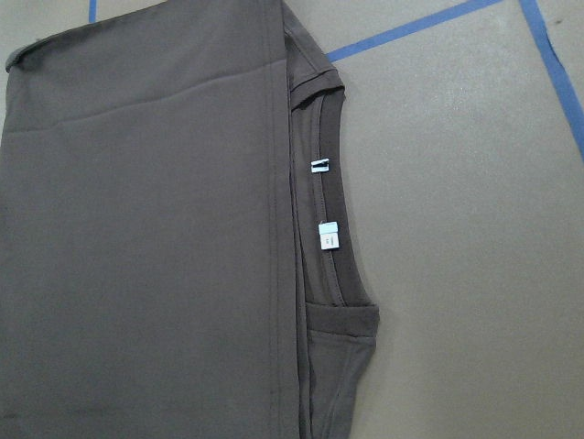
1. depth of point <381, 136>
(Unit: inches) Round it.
Point <381, 136> sits about 12 inches away.
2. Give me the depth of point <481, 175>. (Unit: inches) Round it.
It's 11 inches away.
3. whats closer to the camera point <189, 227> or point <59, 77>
Point <189, 227>, by the look of it.
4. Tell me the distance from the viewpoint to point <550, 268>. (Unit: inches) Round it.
Its depth is about 10 inches.
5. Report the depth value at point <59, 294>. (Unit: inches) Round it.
Point <59, 294> sits about 14 inches away.
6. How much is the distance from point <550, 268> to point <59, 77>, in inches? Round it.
Around 19 inches, point to point.
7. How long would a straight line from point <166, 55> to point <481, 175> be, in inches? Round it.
roughly 12 inches
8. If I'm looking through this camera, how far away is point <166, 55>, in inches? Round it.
About 16 inches from the camera.
